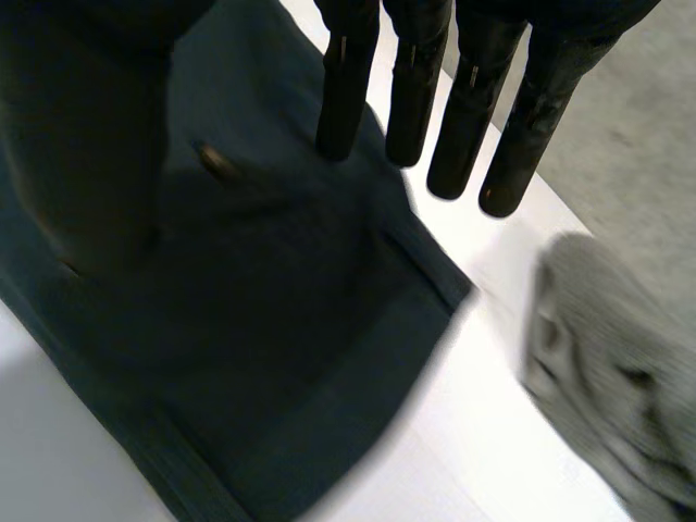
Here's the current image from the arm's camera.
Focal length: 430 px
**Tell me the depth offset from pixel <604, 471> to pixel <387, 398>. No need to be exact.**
-64 mm

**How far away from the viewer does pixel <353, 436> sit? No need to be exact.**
188 mm

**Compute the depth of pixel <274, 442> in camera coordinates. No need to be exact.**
164 mm

